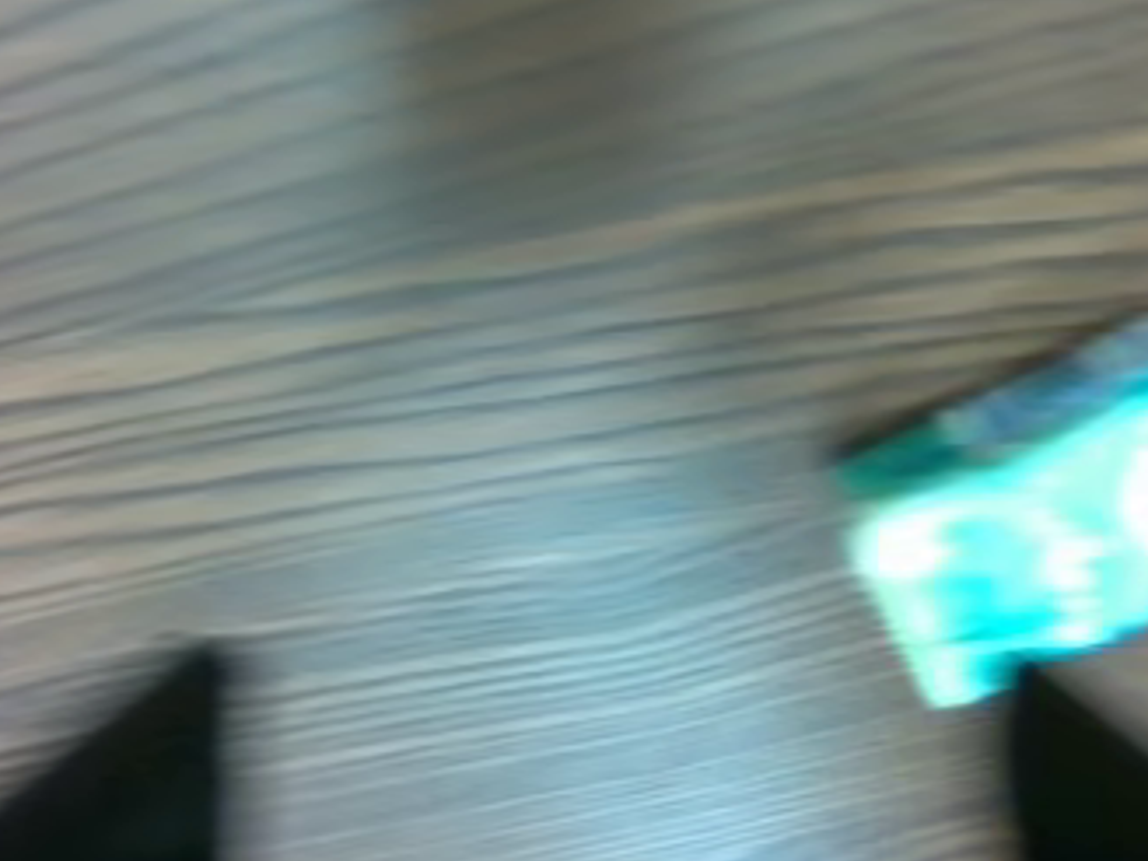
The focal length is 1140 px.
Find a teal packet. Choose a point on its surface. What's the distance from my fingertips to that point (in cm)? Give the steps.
Where the fingertips would meet: pixel (642, 701), depth ≈ 9.5 cm
Teal packet: pixel (1069, 505), depth ≈ 20.5 cm
Forward = object depth - fingertip depth = 20.5 - 9.5 = 11.0 cm
Right of the fingertips ≈ 7.7 cm
Down from the fingertips ≈ 0.5 cm
Distance = √(forward² + right² + down²) = √(11.0² + 7.7² + 0.5²) = 13.4 cm
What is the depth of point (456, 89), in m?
0.200
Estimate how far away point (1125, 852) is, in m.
0.074
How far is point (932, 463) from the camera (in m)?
0.214
